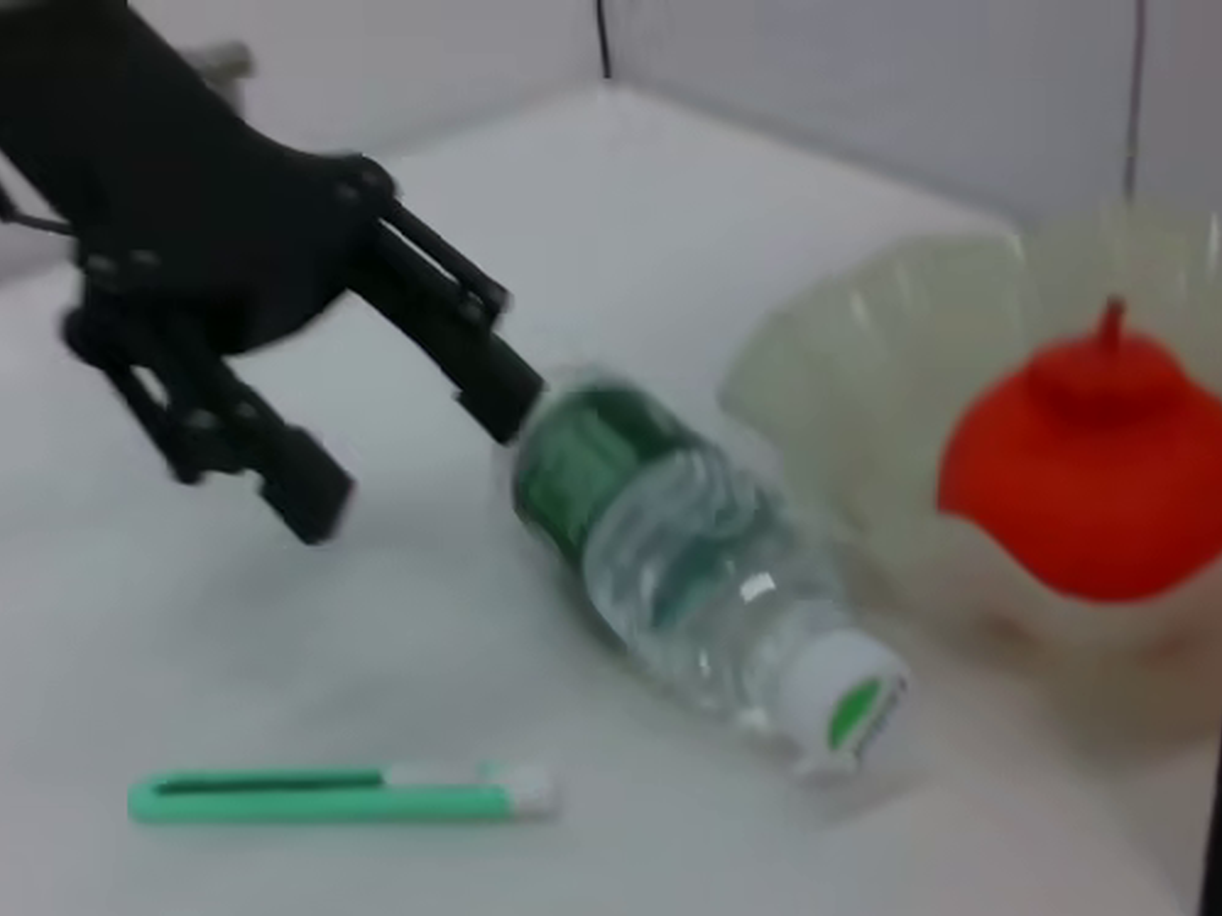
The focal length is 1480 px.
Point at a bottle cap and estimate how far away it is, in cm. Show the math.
Position in the image: (846, 684)
Opposite edges: (799, 745), (881, 645)
Span in the image = sqrt((881 - 799)^2 + (745 - 645)^2) = 129 px
Real span: about 3.2 cm
Depth = focal length * real span / span in the image = 1480 * 3.2 / 129 = 36.7 cm
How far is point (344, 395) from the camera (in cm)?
63.8
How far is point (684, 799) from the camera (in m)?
0.400
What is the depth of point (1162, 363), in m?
0.406
